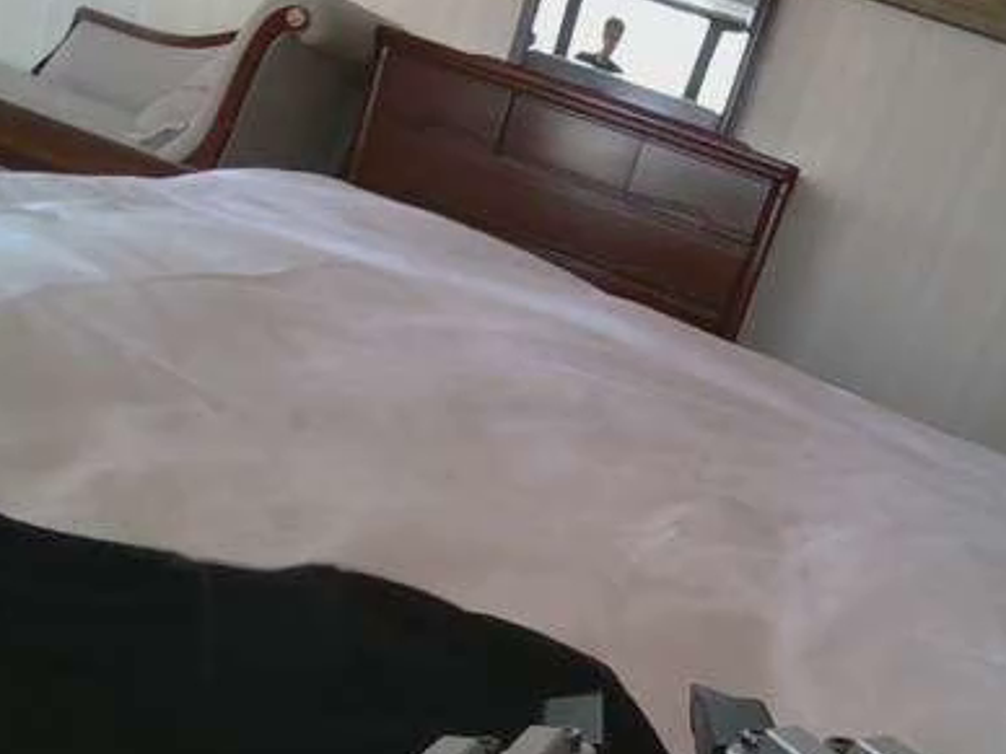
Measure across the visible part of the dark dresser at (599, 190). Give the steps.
Physical size ≈ 112.6 cm
Edge pixels: (368, 104), (766, 253)
Size in the image = sqrt((766 - 368)^2 + (253 - 104)^2) = 425 px
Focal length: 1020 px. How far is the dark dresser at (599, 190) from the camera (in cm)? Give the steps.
Distance = focal length * physical size / size in the image = 1020 * 112.6 / 425 = 270.2 cm
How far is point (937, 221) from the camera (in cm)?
293.5
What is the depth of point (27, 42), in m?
3.327
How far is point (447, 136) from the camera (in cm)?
267.3
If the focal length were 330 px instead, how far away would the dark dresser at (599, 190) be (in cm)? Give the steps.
Distance = focal length * physical size / size in the image = 330 * 112.6 / 425 = 87.4 cm
